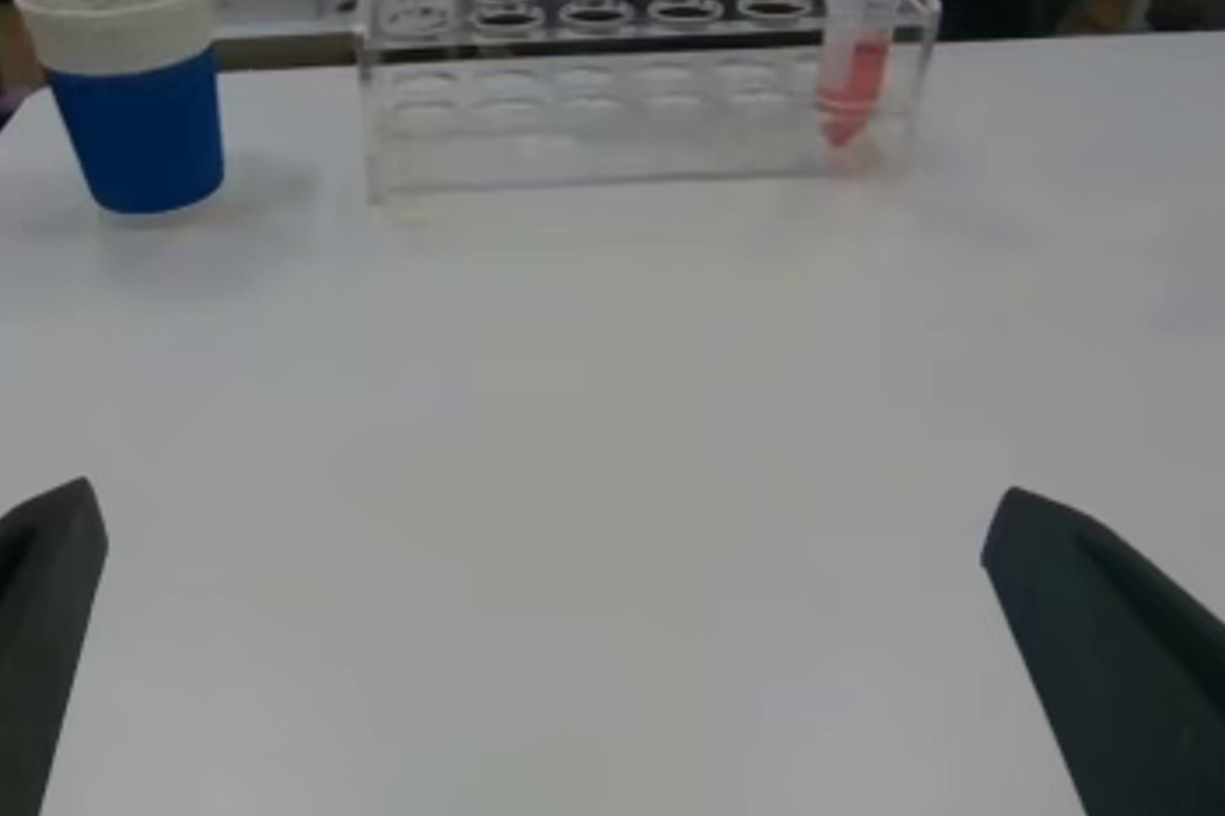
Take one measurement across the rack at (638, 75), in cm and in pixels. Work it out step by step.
Actual size ≈ 23.6 cm
Edge pixels: (366, 88), (922, 67)
Apparent size = √((922 - 366)² + (88 - 67)²) = 556 px
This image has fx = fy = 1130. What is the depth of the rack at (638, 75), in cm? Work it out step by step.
Depth = focal length · actual size / apparent size = 1130 · 23.6 / 556 = 48.0 cm
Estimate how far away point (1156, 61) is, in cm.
58.2
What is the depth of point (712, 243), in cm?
45.9
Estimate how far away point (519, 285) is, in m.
0.441
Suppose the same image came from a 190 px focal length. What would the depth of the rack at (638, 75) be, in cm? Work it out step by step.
Depth = focal length · actual size / apparent size = 190 · 23.6 / 556 = 8.1 cm
